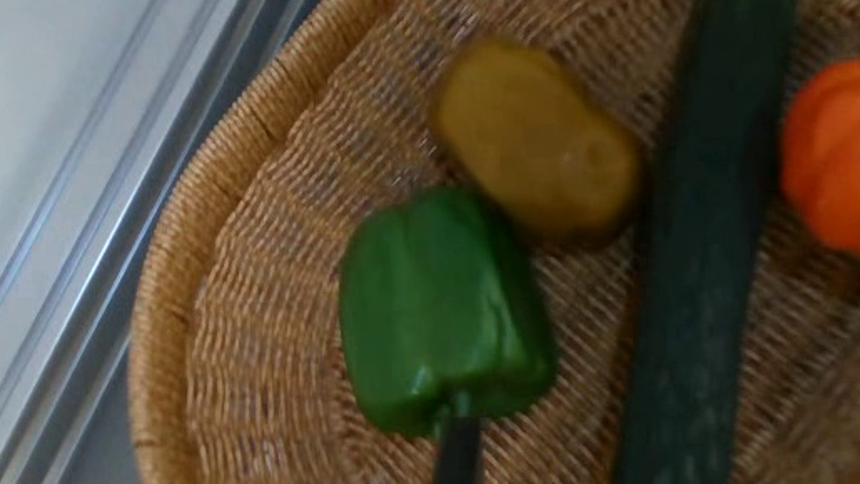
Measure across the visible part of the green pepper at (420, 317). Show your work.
Physical size ~ 7.4 cm
Edges: (342, 344), (533, 280)
Size in the image = sqrt((533 - 342)**2 + (344 - 280)**2) = 201 px
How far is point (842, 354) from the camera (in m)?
0.358
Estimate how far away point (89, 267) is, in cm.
47.8
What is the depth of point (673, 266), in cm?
33.2
